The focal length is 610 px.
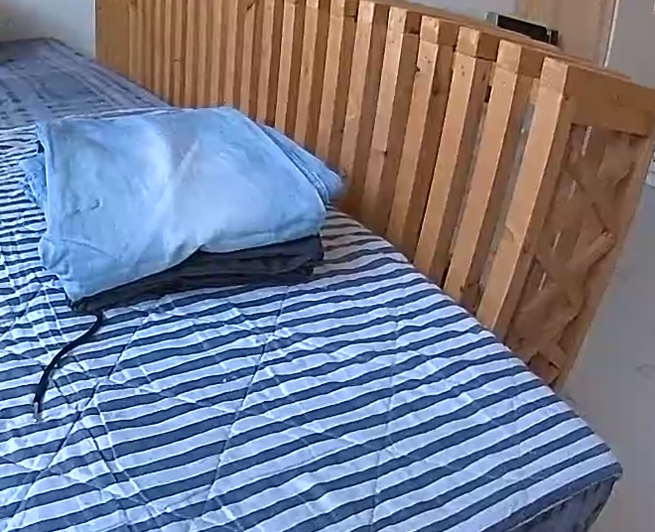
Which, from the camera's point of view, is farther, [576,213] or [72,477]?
[576,213]

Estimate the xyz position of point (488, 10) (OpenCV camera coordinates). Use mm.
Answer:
(851, -1251, 2769)

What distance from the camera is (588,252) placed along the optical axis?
26.52 inches

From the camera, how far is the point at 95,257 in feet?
1.566

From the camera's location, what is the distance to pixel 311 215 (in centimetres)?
57.1

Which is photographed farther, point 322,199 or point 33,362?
point 322,199

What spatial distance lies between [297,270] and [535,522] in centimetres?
33.2

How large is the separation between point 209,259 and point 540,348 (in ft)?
1.368

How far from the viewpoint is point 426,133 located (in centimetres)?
67.7

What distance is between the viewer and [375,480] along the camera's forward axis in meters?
0.396

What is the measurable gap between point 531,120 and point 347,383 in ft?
1.005

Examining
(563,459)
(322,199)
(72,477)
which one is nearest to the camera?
(72,477)

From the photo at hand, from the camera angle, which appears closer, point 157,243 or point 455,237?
point 157,243

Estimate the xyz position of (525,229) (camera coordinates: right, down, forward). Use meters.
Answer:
(0.195, -0.040, 0.580)

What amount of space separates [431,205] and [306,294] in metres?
0.202

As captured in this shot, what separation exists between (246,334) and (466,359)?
0.654 feet

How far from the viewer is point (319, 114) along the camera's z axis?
0.873m

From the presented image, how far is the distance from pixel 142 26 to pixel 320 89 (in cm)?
73.4

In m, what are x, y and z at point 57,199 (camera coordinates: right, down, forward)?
(-0.234, -0.065, 0.505)

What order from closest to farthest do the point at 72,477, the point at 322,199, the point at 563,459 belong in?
1. the point at 72,477
2. the point at 563,459
3. the point at 322,199

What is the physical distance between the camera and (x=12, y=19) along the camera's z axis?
5.910 feet

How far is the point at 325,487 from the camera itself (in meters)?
0.381

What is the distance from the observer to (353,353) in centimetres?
51.5
